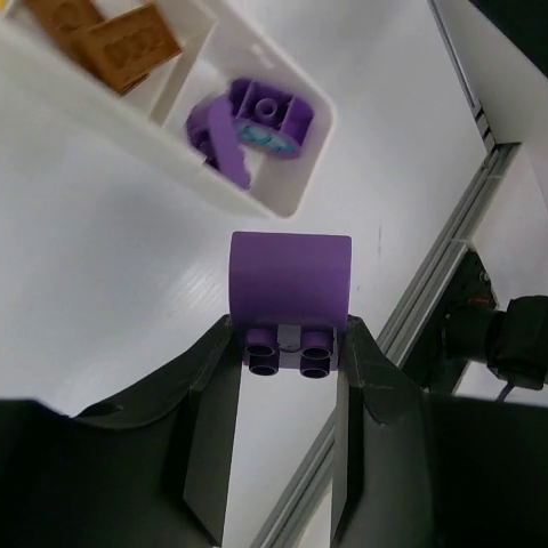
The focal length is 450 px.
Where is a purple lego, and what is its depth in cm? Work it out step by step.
Position in the image: (272, 119)
Edge pixels: (255, 146), (277, 89)
Span in pixels = √((277 − 255)² + (146 − 89)²) = 61 px
True span ≈ 4.0 cm
Distance = focal length × true span ÷ span in pixels = 450 × 4.0 ÷ 61 = 29.5 cm
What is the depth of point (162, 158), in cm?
26.9
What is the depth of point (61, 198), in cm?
26.0
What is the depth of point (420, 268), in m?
0.503
